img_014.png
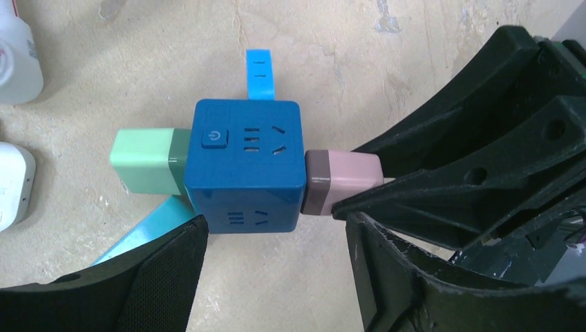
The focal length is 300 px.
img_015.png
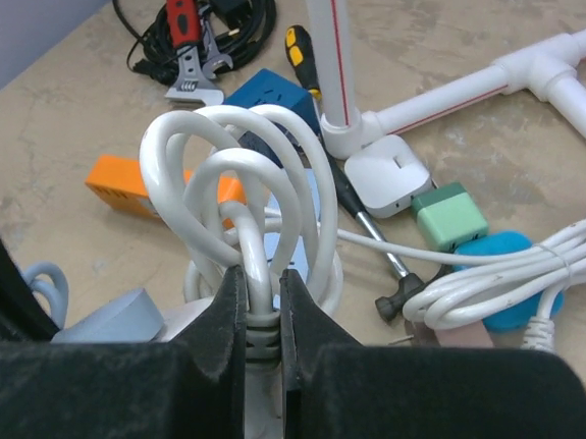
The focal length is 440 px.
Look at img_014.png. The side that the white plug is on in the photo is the left.
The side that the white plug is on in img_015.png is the right.
